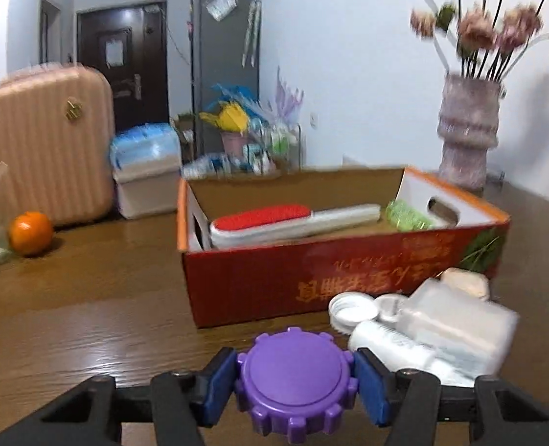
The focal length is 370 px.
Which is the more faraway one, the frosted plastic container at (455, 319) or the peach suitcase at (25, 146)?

The peach suitcase

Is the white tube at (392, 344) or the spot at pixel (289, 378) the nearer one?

The spot at pixel (289, 378)

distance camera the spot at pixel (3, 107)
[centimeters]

40.5 cm

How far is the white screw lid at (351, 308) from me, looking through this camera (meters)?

0.285 m

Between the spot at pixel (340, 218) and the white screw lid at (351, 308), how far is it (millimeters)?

202 mm

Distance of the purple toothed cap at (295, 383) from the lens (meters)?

0.129 m

